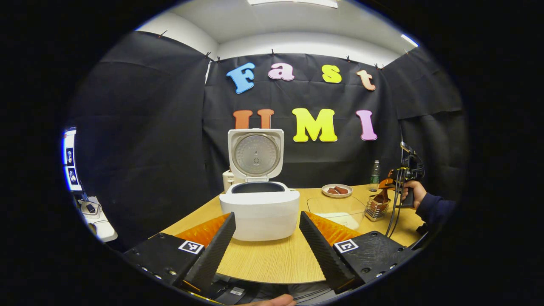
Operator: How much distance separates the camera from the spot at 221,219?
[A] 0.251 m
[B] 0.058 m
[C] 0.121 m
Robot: [C] 0.121 m
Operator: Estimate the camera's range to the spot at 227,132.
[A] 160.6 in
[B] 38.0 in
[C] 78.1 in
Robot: [B] 38.0 in
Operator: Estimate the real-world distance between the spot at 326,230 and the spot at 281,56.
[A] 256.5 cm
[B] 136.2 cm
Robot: [B] 136.2 cm
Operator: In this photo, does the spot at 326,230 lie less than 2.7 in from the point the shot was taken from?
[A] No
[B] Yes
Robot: [A] No
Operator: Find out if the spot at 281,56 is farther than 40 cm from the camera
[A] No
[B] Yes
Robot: [B] Yes
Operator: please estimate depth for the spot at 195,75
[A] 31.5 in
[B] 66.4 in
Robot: [A] 31.5 in
